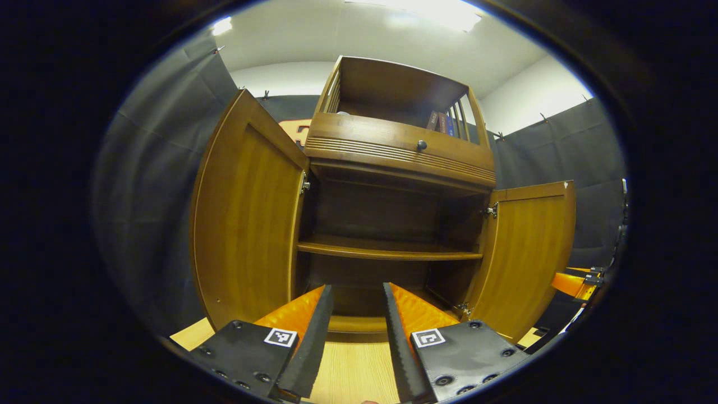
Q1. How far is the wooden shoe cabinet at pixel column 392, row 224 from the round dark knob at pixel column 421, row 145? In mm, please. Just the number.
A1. 446

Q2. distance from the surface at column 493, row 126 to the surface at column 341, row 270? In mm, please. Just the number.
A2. 2330

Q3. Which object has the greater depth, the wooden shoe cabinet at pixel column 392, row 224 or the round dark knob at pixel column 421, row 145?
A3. wooden shoe cabinet

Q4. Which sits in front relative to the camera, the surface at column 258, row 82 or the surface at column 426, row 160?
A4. surface at column 426, row 160

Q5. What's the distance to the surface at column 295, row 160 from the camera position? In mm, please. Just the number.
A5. 338

